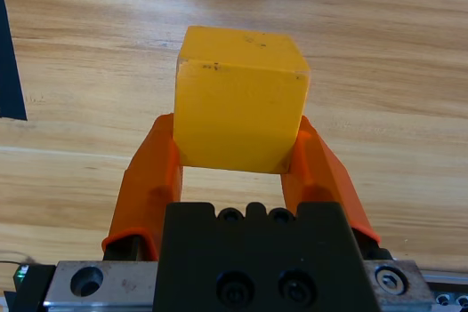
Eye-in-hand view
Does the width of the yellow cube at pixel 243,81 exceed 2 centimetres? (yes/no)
Yes
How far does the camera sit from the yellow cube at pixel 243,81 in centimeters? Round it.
11 centimetres
